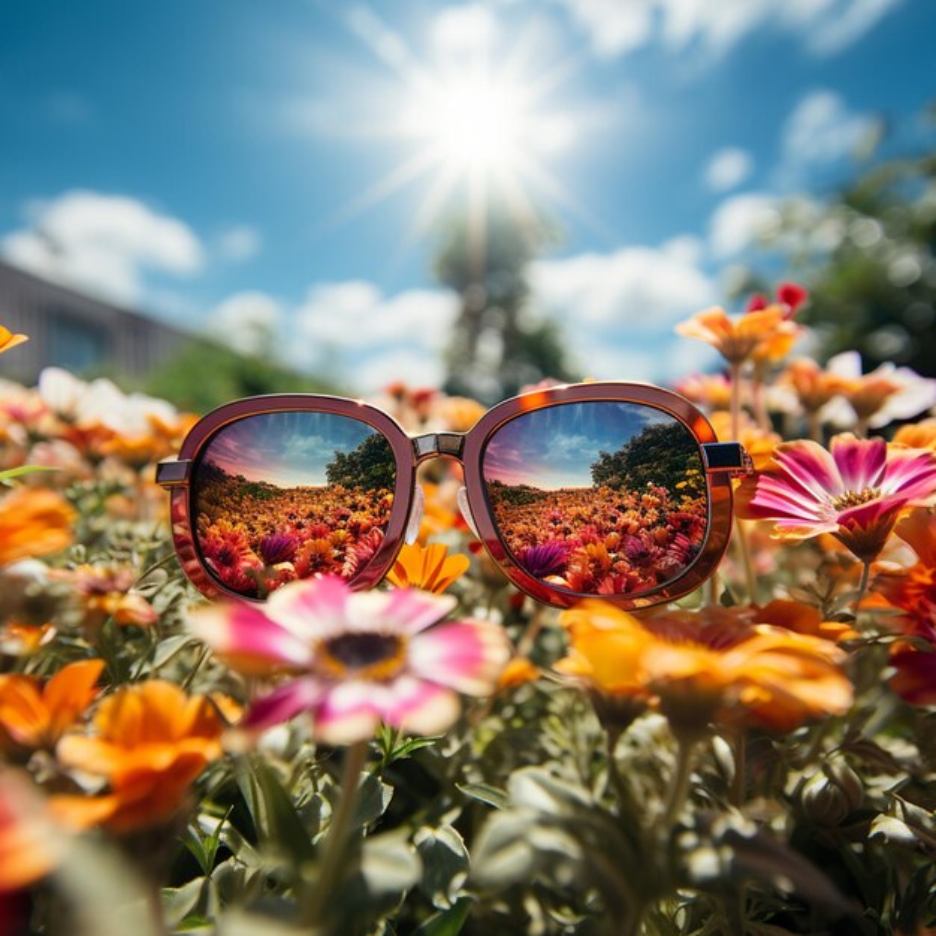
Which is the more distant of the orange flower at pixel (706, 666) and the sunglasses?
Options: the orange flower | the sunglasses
the sunglasses
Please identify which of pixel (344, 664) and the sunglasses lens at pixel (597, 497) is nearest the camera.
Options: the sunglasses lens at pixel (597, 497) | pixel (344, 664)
pixel (344, 664)
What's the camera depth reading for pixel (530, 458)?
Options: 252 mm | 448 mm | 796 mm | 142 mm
252 mm
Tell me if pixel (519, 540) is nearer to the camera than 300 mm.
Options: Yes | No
Yes
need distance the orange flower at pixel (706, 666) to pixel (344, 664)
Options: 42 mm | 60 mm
60 mm
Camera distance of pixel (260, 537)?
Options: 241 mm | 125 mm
241 mm
